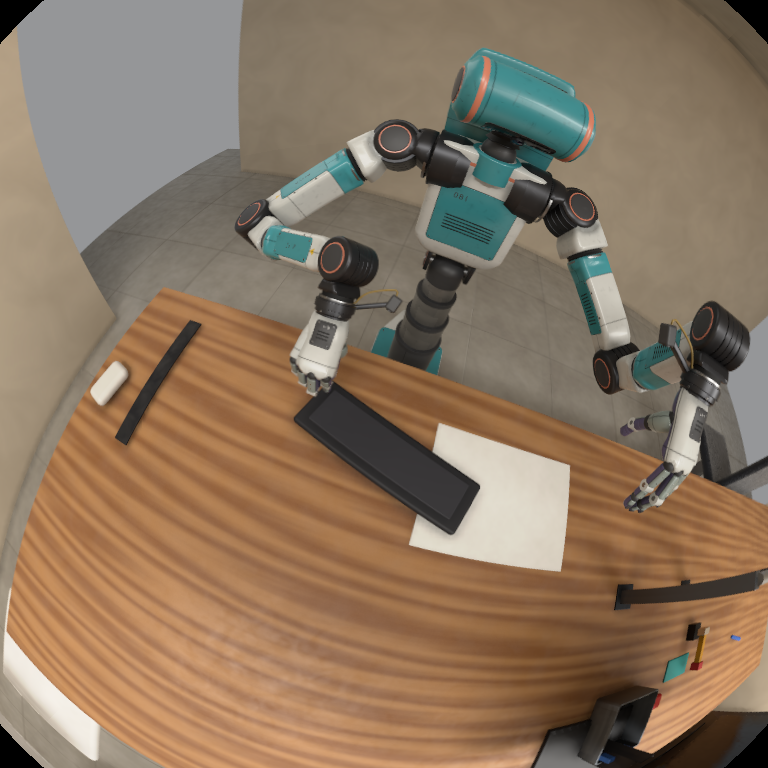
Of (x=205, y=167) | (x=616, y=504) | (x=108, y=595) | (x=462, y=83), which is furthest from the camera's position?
(x=205, y=167)

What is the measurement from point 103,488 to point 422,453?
67.4 centimetres

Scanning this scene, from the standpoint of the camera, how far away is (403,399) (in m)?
0.660

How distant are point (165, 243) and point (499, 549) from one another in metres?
2.729

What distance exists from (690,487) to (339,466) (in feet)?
4.040

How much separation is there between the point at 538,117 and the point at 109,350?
2127 millimetres

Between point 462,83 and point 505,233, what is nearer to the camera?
point 462,83

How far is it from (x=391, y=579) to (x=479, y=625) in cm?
20.5

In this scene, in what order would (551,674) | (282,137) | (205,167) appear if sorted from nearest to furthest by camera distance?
1. (551,674)
2. (282,137)
3. (205,167)

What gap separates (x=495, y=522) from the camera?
55.2 centimetres

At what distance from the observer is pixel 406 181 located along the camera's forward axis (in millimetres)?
2372

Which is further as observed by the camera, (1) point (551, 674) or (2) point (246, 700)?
(1) point (551, 674)

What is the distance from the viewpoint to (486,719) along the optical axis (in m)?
0.326

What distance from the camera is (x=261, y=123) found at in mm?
2052

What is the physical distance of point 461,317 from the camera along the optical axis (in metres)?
1.886

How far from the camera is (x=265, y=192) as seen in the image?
91.96 inches

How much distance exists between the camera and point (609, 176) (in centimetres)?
166.6

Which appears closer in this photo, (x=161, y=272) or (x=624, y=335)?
(x=624, y=335)

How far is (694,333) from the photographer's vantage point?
0.245 m

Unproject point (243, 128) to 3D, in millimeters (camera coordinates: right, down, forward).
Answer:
(-1395, -2536, 2102)

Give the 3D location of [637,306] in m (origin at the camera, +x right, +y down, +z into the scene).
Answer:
(2.791, -0.853, 2.528)

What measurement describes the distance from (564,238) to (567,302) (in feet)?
7.098

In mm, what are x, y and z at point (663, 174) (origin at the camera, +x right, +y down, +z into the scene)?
(2337, -1751, 1380)
